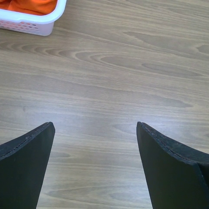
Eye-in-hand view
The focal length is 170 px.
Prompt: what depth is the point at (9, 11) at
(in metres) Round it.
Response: about 0.25 m

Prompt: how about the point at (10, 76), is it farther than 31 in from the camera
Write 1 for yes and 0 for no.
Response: 0

